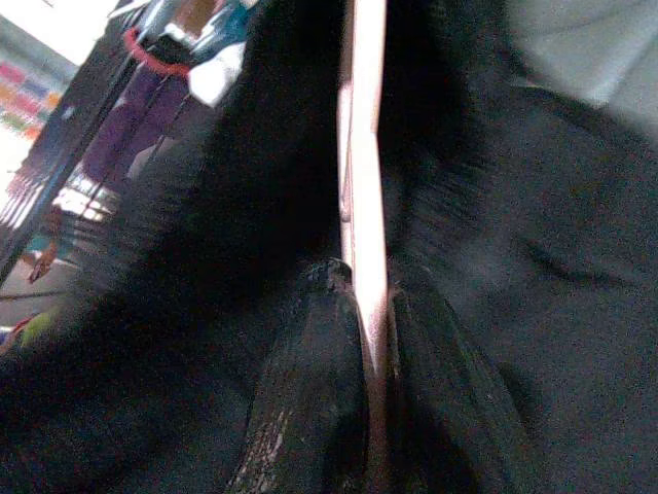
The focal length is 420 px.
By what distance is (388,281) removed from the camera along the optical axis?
7.8 centimetres

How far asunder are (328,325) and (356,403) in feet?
0.044

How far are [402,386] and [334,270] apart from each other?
1.04 inches

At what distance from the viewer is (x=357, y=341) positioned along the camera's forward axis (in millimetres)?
67

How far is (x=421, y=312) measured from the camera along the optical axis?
2.69 inches

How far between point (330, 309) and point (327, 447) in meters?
0.022

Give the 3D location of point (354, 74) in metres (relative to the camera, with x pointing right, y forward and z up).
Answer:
(0.006, 0.096, 0.039)

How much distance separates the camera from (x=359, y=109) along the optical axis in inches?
3.69

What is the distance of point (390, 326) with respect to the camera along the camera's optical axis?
0.071 m

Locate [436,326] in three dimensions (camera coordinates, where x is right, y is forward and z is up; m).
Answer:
(0.017, 0.066, -0.013)

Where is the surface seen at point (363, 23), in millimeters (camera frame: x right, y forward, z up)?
(8, 92, 49)

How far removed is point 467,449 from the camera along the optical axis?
0.177 ft

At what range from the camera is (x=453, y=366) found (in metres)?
0.061

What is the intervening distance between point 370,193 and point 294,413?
46mm

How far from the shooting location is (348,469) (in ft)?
0.191

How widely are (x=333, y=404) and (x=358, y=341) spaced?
0.041 feet

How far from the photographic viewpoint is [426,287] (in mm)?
74
